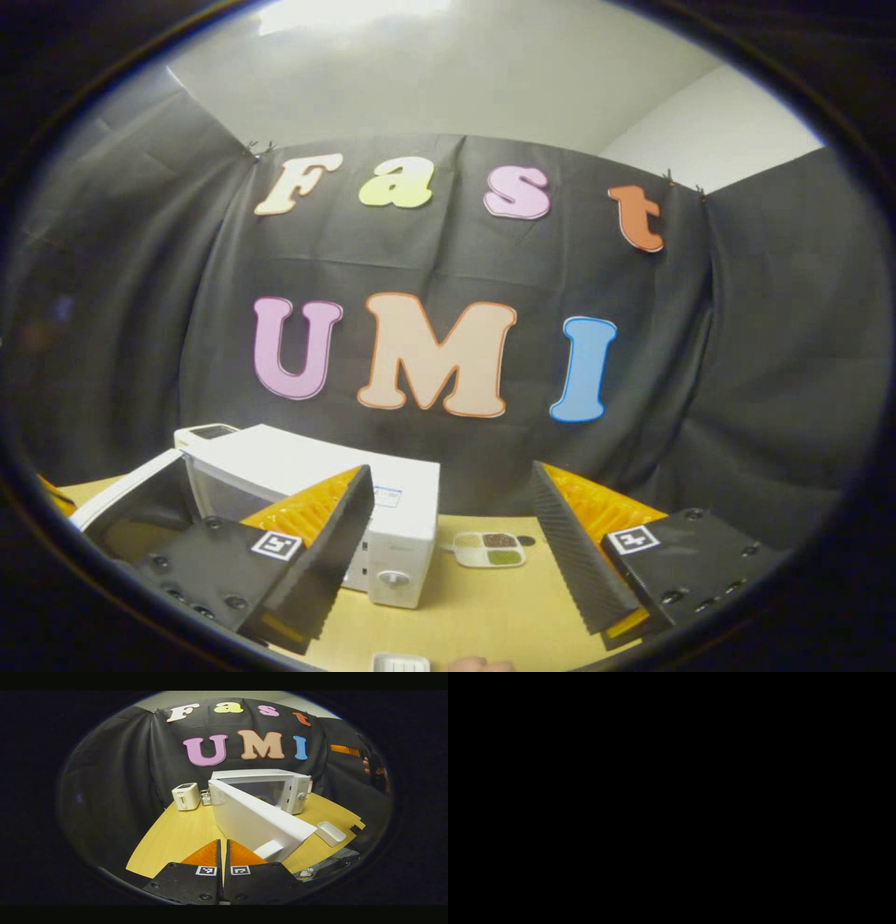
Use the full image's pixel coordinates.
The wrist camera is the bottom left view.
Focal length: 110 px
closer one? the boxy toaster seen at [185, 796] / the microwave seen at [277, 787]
The microwave.

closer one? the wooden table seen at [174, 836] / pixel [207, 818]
The wooden table seen at [174, 836].

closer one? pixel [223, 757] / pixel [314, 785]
Pixel [223, 757].

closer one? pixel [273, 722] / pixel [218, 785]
Pixel [218, 785].

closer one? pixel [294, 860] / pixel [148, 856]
Pixel [294, 860].

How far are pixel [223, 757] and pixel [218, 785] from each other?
53.2 cm.

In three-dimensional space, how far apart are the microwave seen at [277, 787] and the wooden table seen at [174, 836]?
52.7 cm.

